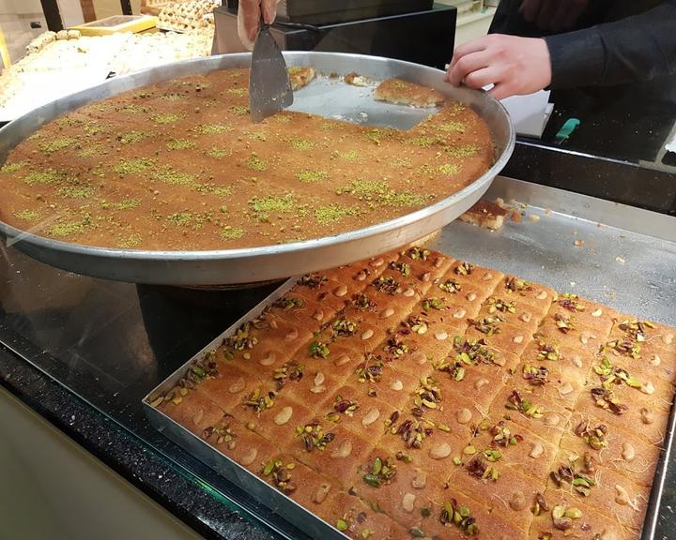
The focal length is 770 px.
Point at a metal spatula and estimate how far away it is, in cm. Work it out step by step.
Location: (268, 78)
Opposite edges: (261, 18), (268, 115)
Size in the image = √((268 − 261)² + (115 − 18)²) = 97 px
Real size ≈ 14.0 cm
Depth = focal length × real size ÷ size in the image = 770 × 14.0 ÷ 97 = 111.1 cm
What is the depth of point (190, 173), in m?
0.940
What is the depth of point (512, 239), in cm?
122.4
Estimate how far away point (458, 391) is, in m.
0.938
